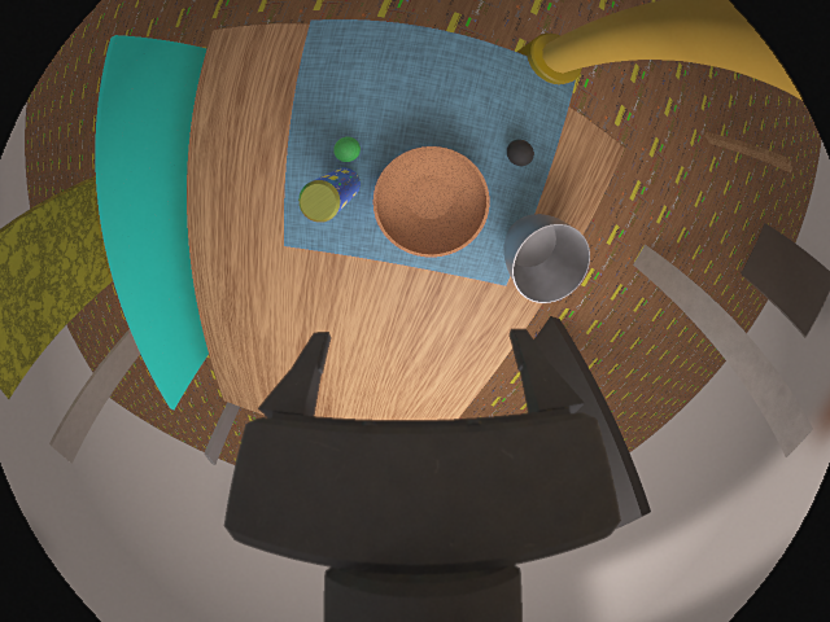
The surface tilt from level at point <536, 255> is 0 degrees.
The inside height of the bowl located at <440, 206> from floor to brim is 5 cm.
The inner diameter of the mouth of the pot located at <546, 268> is 13 cm.
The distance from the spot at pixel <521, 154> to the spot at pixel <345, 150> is 25 cm.
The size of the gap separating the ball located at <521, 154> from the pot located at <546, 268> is 8 cm.
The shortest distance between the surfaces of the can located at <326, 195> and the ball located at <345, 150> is 1 cm.
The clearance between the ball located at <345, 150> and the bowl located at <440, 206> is 5 cm.
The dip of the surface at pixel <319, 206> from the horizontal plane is 0 degrees.
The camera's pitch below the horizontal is 54 degrees.
